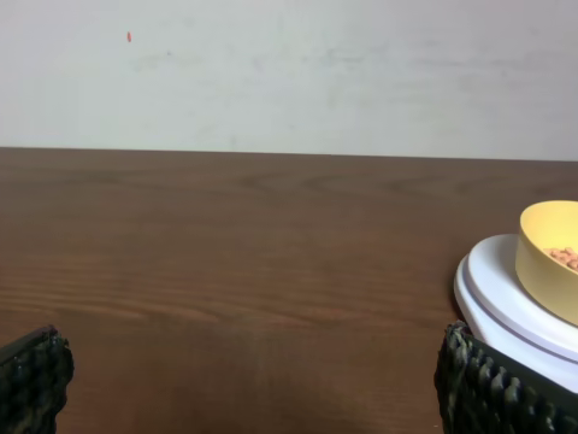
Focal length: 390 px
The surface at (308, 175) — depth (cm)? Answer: 54.1
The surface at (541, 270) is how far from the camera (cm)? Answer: 28.4
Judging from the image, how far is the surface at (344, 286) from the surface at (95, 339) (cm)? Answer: 21.2
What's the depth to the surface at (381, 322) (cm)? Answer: 32.4
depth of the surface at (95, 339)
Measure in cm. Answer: 28.5
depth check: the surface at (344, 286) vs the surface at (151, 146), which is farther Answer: surface at (151, 146)
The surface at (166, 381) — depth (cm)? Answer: 26.2
